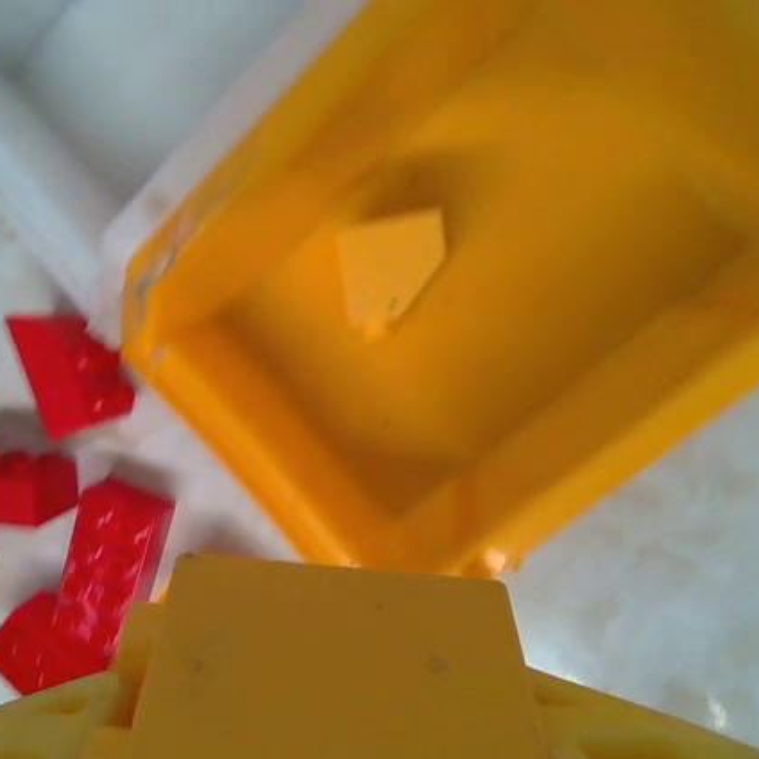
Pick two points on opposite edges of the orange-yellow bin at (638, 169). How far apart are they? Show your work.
Real size ≈ 11.8 cm
Edges: (330, 47), (681, 436)
Apparent size = √((681 - 330)² + (436 - 47)²) = 524 px
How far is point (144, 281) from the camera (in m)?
0.18
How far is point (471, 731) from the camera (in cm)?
6.5
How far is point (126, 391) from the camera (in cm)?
26.6
